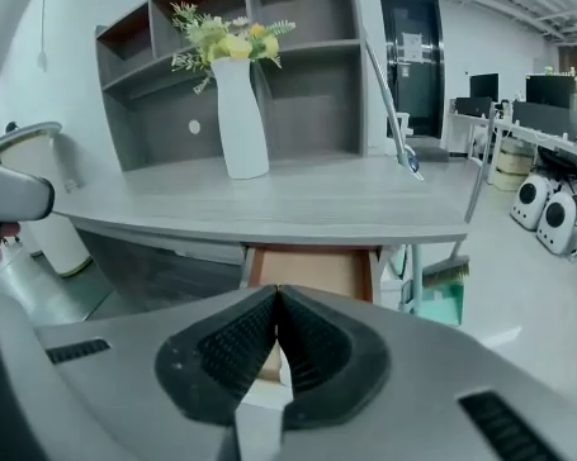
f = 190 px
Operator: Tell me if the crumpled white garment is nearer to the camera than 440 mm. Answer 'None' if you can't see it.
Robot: None
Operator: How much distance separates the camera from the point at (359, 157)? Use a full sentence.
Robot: The image puts the point at (359, 157) at a depth of 444 mm.
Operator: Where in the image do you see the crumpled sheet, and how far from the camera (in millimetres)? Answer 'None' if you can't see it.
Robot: None
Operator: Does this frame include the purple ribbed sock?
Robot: no
